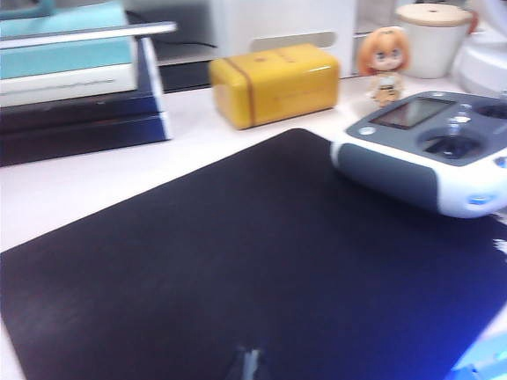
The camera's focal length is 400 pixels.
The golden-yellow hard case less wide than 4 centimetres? No
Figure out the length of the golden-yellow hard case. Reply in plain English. My estimate is 15.4 centimetres.
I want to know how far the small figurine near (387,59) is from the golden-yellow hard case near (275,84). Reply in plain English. 12.4 centimetres or so.
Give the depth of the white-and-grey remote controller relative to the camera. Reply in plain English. 30.3 centimetres, roughly.
